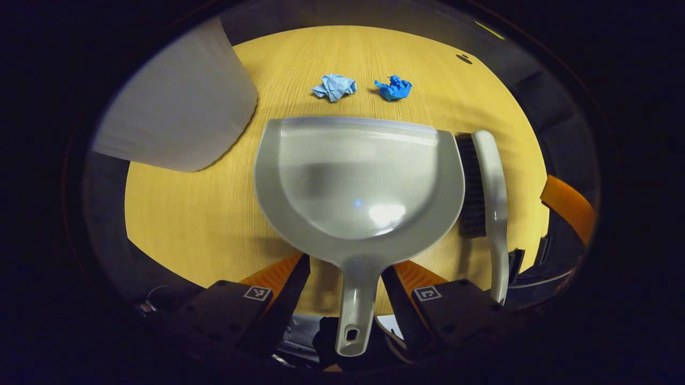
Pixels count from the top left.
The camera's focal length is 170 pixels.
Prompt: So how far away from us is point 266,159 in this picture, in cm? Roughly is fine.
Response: The camera is 14 cm from point 266,159.

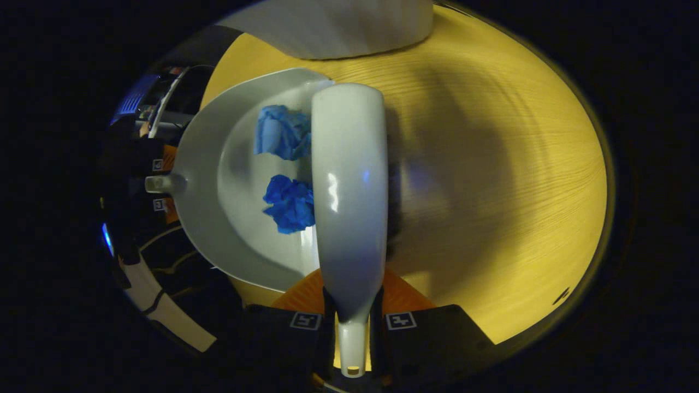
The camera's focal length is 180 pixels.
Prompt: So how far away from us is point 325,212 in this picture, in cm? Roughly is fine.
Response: The camera is 9 cm from point 325,212.

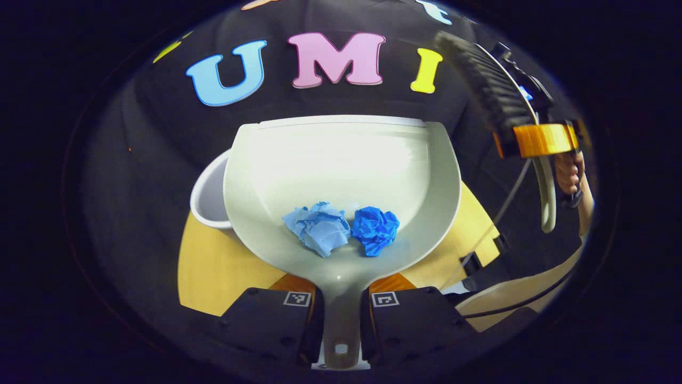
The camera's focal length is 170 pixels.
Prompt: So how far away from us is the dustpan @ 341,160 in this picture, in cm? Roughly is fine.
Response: The camera is 15 cm from the dustpan @ 341,160.

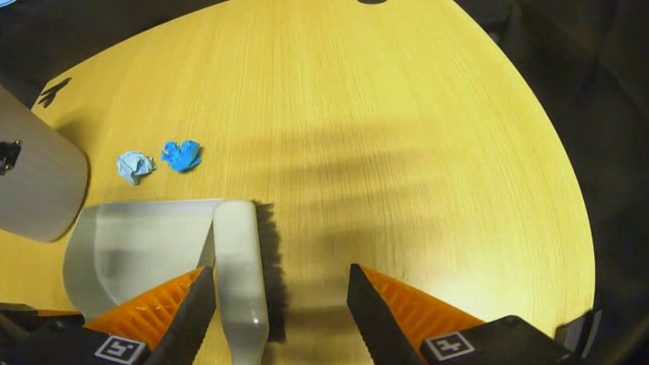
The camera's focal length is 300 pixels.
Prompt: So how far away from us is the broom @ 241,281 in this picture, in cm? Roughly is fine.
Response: The camera is 19 cm from the broom @ 241,281.

